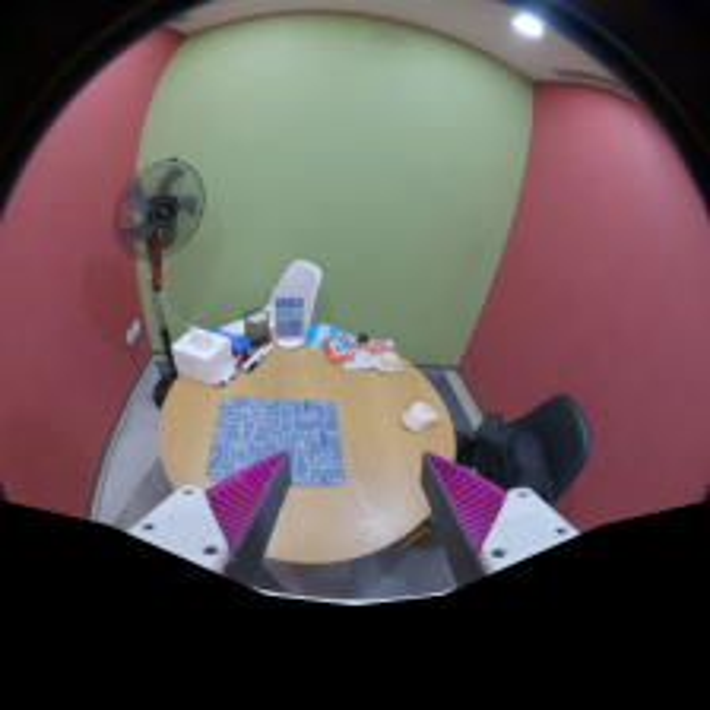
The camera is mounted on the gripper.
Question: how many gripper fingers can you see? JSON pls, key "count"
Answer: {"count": 2}

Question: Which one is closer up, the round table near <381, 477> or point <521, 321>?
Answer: the round table near <381, 477>

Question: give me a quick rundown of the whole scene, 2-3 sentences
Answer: A small room with a green back wall and red side walls has a round wooden table in the middle. On the table are a blue patterned mat, a white box, some colourful packets and a pale pinkish item. A standing fan is on the left and a dark chair with something black on it is on the right.

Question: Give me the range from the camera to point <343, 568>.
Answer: around 90.7 cm

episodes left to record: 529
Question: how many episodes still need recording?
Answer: 529 episodes

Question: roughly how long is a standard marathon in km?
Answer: About 42.2 km

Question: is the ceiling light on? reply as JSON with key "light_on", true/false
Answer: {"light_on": true}

